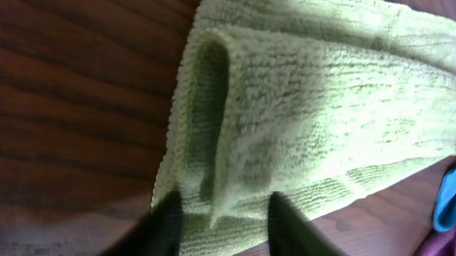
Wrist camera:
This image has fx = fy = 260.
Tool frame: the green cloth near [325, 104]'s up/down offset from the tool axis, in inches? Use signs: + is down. -1.2
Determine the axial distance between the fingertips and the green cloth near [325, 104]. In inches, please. 0.7
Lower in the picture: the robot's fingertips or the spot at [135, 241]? the spot at [135, 241]
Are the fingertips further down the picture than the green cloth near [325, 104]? yes
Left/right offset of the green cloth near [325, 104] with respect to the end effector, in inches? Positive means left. -1.6
